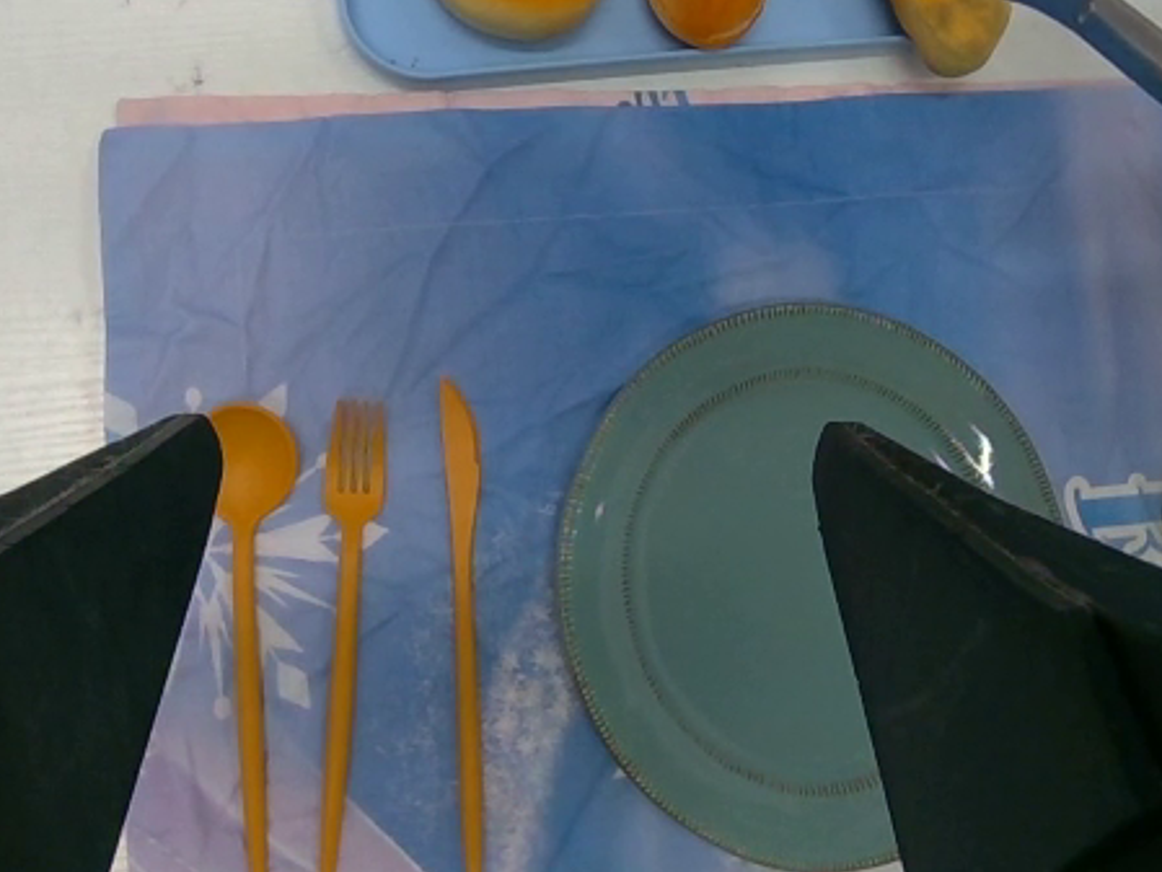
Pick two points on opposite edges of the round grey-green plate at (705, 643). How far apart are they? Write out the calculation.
Physical size ≈ 21.7 cm
Edges: (667, 808), (898, 325)
Size in the image = √((898 − 667)² + (808 − 325)²) = 535 px
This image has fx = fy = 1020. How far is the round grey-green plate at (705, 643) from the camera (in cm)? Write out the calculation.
Distance = focal length × physical size / size in the image = 1020 × 21.7 / 535 = 41.4 cm
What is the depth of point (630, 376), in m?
0.413
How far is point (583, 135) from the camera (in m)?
0.432
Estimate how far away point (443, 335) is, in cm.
40.4
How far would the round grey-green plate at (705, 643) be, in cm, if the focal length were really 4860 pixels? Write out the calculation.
Distance = focal length × physical size / size in the image = 4860 × 21.7 / 535 = 197.1 cm
